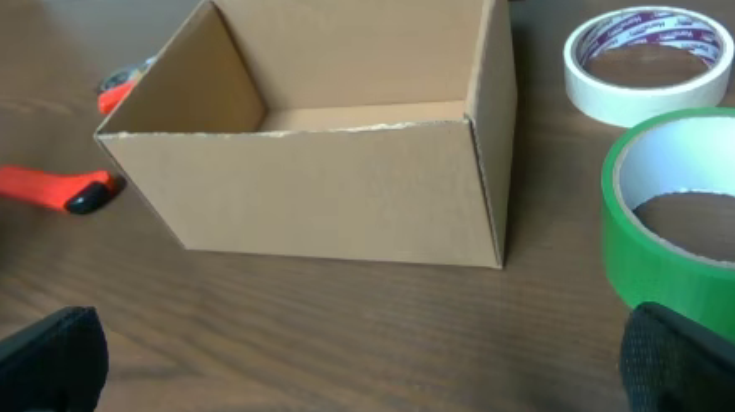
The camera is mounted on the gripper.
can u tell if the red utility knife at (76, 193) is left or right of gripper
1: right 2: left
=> 2
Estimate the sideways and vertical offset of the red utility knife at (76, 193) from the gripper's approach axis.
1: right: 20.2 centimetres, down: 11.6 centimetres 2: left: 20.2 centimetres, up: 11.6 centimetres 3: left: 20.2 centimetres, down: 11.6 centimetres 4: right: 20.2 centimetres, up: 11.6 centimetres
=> 3
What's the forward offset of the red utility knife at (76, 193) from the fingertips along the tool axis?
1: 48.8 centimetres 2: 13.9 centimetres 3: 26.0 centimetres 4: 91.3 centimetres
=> 3
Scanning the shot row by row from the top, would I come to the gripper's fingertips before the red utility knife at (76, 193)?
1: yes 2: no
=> 2
